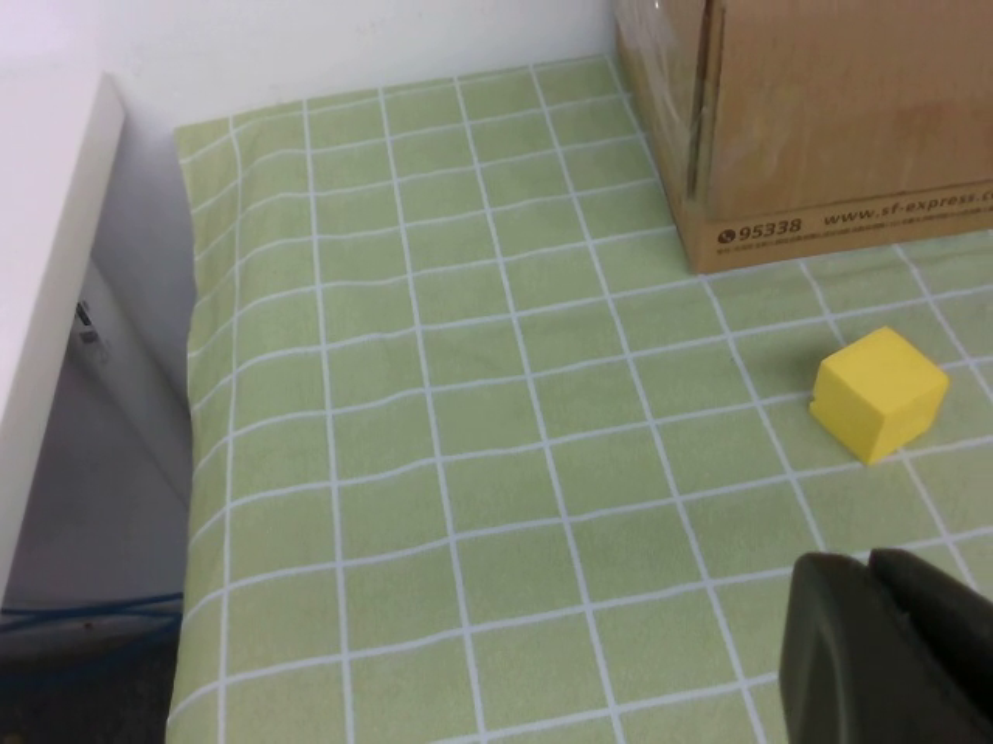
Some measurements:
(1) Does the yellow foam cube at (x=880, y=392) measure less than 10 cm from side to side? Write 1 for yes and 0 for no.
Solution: 1
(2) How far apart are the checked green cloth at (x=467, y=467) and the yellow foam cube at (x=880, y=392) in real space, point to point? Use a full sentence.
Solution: The checked green cloth at (x=467, y=467) and the yellow foam cube at (x=880, y=392) are 17.5 cm apart.
